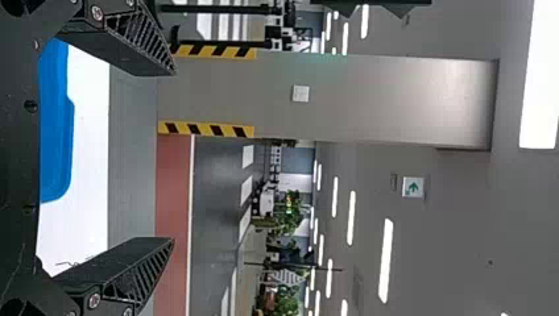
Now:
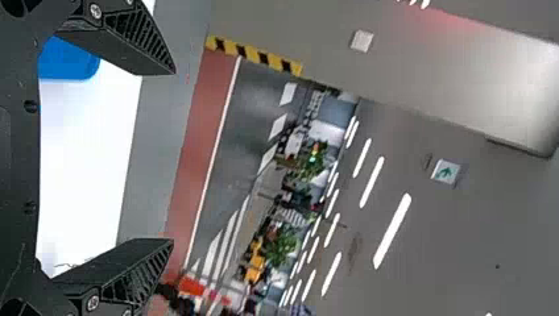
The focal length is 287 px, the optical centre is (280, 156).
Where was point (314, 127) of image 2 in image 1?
[281, 180]
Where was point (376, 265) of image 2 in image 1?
[383, 299]
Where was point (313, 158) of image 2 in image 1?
[289, 211]
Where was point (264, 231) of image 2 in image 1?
[261, 300]
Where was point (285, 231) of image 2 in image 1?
[283, 294]
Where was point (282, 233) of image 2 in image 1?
[281, 297]
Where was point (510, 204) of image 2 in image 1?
[477, 200]
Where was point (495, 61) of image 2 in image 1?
[415, 83]
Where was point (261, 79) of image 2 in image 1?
[219, 149]
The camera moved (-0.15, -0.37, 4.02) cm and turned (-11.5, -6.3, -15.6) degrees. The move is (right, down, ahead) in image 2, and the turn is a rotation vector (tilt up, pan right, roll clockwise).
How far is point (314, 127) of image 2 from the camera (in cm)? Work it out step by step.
In image 1: (281, 180)
Lens distortion: small
With the camera's turn undone = (281, 180) rotated by (11.5, 6.3, 15.6) degrees = (314, 127)
Shift in x = 314 - 314 = 0 px, too small to triangulate
Depth by eye ≈ 870.2 cm
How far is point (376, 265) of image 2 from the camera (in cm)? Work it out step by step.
In image 1: (383, 299)
Lens distortion: small
With the camera's turn undone = (383, 299) rotated by (11.5, 6.3, 15.6) degrees = (376, 262)
Shift in y = 262 - 265 = -3 px, too small to triangulate
Depth by eye ≈ 416.0 cm
